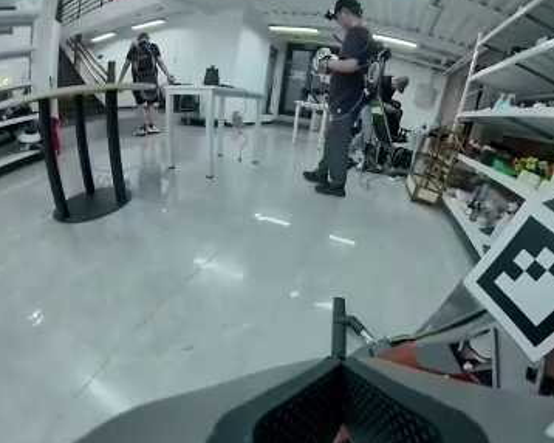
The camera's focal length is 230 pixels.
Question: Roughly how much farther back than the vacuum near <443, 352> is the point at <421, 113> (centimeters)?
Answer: Roughly 468 cm.

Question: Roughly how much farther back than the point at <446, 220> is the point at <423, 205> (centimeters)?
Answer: Roughly 30 cm.

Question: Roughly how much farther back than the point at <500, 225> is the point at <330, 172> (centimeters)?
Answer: Roughly 100 cm.

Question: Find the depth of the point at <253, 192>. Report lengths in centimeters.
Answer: Roughly 191 cm.

